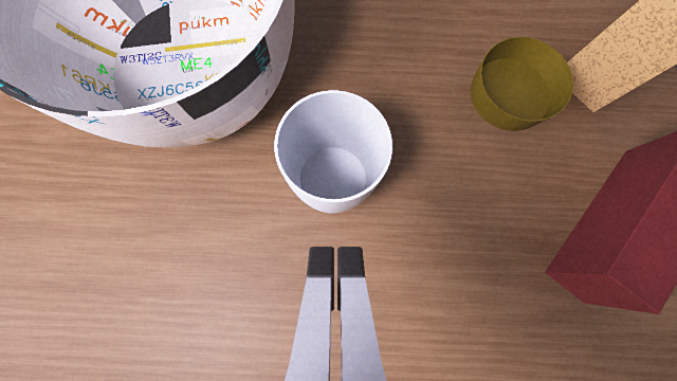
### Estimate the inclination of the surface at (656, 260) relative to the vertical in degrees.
90

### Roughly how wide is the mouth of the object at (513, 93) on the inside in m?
0.088

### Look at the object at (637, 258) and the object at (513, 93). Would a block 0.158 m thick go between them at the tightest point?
no

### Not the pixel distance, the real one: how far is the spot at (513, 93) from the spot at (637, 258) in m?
0.189

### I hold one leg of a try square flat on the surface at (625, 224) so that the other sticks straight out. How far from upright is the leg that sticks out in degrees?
90

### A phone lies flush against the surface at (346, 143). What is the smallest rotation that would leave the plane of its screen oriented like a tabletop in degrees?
82

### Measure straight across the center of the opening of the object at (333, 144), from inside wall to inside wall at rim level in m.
0.079

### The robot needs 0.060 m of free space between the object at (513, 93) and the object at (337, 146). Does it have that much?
yes

